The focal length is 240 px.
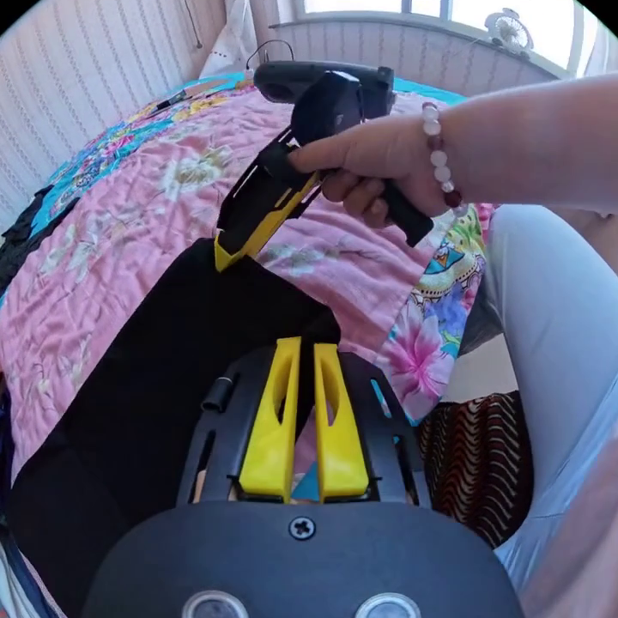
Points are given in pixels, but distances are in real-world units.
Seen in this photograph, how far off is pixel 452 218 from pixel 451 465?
0.450 m

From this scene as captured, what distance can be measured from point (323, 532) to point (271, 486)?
0.068ft

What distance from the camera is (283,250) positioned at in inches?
12.95

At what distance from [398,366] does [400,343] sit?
2.9 cm

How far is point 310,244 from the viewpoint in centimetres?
32.8

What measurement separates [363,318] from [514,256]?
318mm

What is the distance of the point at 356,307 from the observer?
278 millimetres

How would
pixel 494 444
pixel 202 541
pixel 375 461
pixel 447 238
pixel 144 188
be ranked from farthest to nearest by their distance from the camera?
pixel 144 188 > pixel 447 238 > pixel 494 444 > pixel 375 461 > pixel 202 541

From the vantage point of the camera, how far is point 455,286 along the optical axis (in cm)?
35.6

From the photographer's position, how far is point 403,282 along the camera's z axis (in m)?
0.301

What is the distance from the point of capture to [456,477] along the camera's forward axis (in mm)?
311

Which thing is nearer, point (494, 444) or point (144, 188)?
point (494, 444)

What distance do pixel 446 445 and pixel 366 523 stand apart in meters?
0.486

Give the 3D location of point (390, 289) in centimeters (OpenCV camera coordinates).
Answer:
(10.1, -2.5, 29.4)

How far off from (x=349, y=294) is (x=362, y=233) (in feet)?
0.333

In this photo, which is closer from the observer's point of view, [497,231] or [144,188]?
[497,231]

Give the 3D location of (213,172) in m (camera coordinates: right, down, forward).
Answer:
(-0.211, -0.309, 0.475)

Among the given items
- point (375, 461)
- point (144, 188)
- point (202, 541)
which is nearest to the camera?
point (202, 541)

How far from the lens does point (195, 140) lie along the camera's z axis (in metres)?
0.574

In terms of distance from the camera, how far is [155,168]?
0.532m

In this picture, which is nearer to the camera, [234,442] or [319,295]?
[234,442]

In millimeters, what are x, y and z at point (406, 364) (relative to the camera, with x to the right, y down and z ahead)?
(123, 68, 284)

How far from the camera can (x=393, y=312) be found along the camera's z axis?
282 mm
